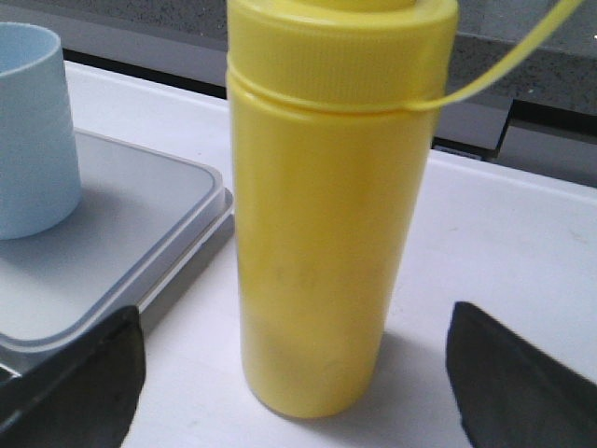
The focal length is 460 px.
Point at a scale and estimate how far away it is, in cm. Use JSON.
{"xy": [150, 209], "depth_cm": 25.0}
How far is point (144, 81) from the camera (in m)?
0.471
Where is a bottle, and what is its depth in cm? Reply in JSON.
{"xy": [330, 153], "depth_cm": 11.8}
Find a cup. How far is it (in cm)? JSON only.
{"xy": [40, 182], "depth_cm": 20.9}
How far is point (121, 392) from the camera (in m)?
0.100
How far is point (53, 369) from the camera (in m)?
0.083
